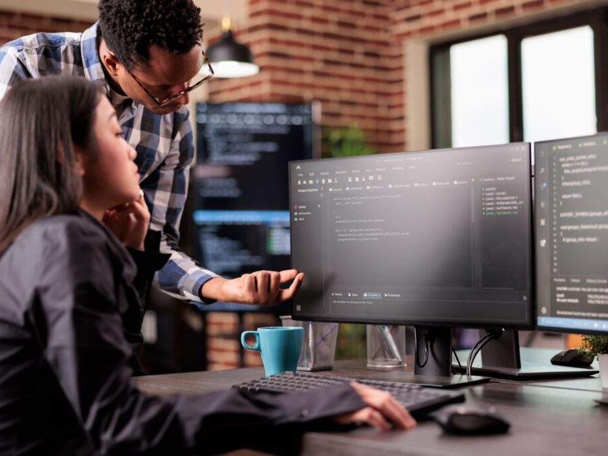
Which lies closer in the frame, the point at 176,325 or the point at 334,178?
the point at 334,178

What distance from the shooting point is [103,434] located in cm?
99

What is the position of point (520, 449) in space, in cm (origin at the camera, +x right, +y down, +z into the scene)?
(26, 26, 100)

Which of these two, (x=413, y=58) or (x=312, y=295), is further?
(x=413, y=58)

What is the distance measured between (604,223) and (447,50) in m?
4.31

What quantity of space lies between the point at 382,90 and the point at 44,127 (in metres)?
4.53

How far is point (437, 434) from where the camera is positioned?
3.57 ft

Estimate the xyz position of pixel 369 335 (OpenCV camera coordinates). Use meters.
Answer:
(0.14, 0.24, 1.86)

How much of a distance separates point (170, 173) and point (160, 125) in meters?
0.12

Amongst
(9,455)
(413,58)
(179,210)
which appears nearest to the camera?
(9,455)

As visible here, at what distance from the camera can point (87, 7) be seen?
4.72 meters

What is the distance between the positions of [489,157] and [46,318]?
829 mm

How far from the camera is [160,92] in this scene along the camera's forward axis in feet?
5.73

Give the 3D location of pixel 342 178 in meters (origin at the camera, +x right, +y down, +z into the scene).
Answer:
(0.08, -0.10, 1.67)

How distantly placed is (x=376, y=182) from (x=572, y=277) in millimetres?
415

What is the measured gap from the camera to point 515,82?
16.6 ft

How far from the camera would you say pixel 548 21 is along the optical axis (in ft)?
16.1

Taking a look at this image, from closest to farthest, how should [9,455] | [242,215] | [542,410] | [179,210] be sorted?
[9,455] → [542,410] → [179,210] → [242,215]

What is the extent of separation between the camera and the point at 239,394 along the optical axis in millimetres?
1102

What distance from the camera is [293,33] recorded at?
5078 millimetres

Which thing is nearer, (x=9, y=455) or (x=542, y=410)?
(x=9, y=455)

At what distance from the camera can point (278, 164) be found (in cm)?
468

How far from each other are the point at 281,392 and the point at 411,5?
4510 millimetres
